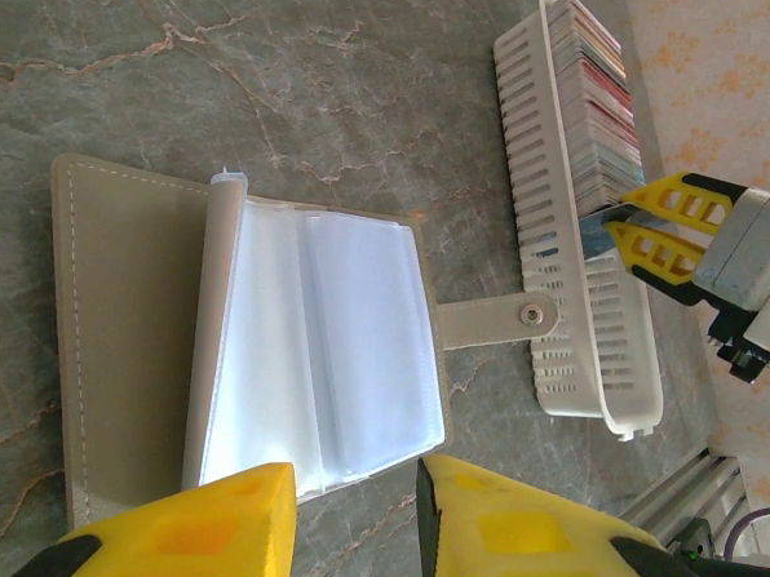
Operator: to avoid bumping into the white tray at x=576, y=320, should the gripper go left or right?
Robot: left
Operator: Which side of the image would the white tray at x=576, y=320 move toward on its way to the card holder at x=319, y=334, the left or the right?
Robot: left
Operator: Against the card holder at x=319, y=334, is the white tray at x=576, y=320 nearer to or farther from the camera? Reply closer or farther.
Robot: farther
